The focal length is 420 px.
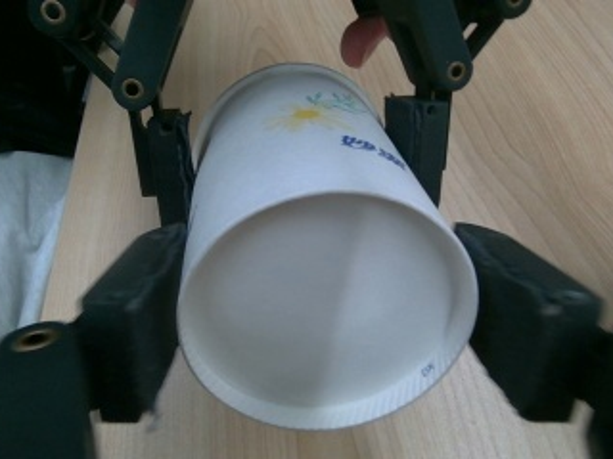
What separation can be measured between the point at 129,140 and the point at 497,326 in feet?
0.795

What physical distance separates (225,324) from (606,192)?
0.219 meters

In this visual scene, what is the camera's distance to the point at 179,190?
10.8cm

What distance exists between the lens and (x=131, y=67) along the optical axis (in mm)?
95

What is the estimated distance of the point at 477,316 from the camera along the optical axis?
8.1 centimetres

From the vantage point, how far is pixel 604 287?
0.615ft

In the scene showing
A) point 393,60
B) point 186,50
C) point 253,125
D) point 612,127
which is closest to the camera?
point 253,125

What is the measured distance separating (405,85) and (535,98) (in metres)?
0.076

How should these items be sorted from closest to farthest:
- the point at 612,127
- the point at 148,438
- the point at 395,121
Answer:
the point at 395,121 → the point at 148,438 → the point at 612,127

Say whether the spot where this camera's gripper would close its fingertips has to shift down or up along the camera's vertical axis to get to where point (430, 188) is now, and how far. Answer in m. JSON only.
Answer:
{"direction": "up", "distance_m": 0.020}

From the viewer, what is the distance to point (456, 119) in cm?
24.8

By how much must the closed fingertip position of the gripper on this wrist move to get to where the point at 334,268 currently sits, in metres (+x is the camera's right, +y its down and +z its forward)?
(0.002, -0.002, -0.042)

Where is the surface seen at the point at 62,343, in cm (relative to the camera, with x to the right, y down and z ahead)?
(-3.7, 1.7, 6.1)

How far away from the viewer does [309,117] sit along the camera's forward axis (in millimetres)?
82

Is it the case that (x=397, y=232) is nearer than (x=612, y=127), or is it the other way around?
(x=397, y=232)

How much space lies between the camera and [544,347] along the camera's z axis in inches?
2.65

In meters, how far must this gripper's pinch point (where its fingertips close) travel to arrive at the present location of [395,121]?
0.047

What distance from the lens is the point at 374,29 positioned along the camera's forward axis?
13.3 centimetres

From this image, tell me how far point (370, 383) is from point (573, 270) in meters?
0.155

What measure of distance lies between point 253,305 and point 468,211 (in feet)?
0.553

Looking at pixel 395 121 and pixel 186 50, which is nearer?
pixel 395 121

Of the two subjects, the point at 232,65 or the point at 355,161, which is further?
the point at 232,65

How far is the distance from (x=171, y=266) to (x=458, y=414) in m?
0.137

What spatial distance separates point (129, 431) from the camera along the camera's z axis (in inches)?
6.51

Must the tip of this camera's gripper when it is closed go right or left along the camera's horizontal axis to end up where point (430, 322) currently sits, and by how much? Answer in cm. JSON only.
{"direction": "right", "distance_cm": 2.0}

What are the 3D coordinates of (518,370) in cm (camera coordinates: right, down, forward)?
(3.6, 2.4, 7.3)

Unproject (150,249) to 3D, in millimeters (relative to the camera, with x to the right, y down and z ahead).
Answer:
(-31, 4, 80)
